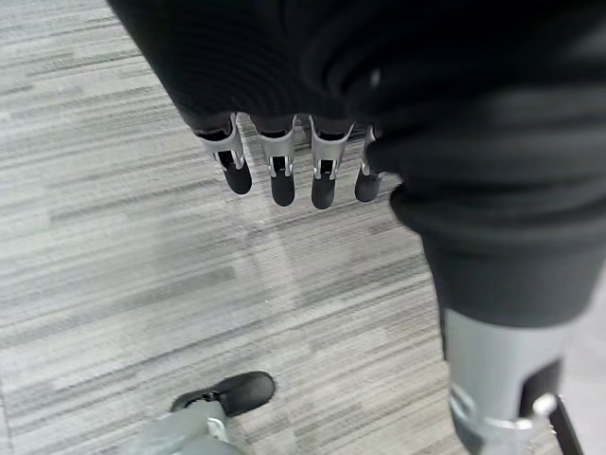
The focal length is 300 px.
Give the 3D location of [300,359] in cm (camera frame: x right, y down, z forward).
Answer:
(-1.8, 23.9, 61.6)

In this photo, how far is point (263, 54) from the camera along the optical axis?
0.199ft

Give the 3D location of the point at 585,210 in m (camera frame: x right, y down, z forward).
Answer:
(0.049, -0.006, 0.052)

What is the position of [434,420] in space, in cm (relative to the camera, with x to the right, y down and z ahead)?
(27.0, 38.0, 64.2)

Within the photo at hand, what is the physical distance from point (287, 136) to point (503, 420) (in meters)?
0.143

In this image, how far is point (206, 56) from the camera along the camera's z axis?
64 mm

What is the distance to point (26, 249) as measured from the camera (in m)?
0.565

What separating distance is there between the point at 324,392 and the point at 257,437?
0.497 feet

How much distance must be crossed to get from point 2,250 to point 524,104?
80.0 cm

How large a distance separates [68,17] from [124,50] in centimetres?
16.4

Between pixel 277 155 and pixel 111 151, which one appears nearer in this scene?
pixel 277 155

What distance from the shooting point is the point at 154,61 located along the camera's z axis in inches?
2.81

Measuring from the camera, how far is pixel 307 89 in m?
0.071

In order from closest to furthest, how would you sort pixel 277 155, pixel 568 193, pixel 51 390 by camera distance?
pixel 568 193 → pixel 277 155 → pixel 51 390

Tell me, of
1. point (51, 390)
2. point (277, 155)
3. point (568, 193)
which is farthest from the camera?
point (51, 390)

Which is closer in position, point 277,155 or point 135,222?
point 277,155

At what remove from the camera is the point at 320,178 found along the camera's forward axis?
0.194 m

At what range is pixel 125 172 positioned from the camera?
2.072 feet

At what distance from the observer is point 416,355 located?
2.192 ft

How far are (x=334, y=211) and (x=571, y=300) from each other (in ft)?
2.153

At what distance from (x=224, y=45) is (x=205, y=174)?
65.1 cm

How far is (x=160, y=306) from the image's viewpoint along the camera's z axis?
0.588m

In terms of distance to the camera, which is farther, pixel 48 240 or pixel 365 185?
pixel 48 240
